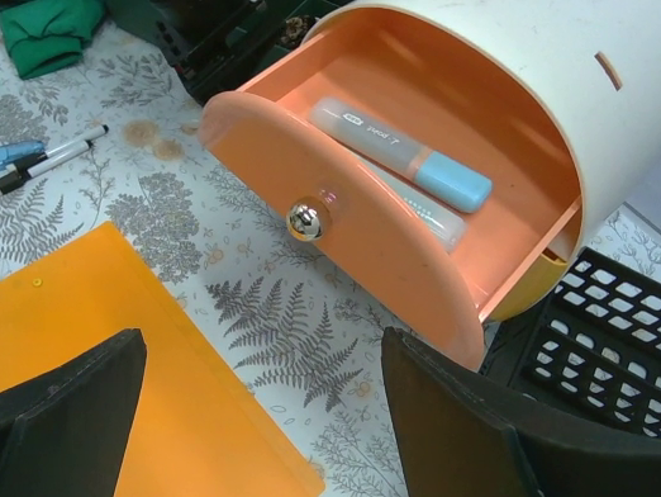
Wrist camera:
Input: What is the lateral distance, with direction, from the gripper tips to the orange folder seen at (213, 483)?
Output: 40 mm left
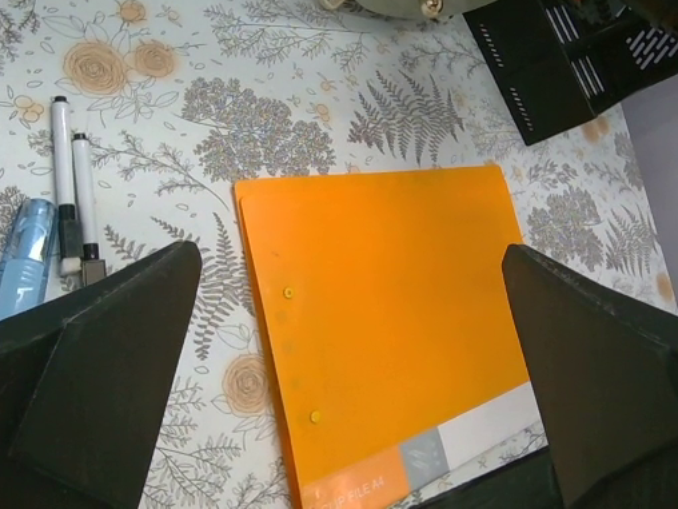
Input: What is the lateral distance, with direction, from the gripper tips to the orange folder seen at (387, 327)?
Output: 27 mm right
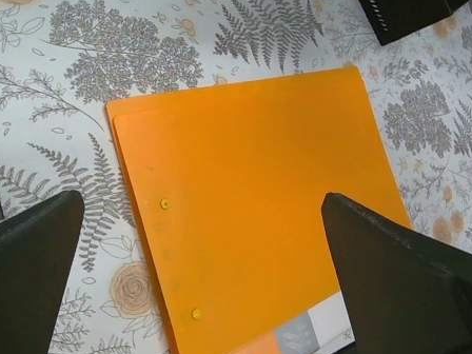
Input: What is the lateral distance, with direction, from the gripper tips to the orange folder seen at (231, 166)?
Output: 23 mm right
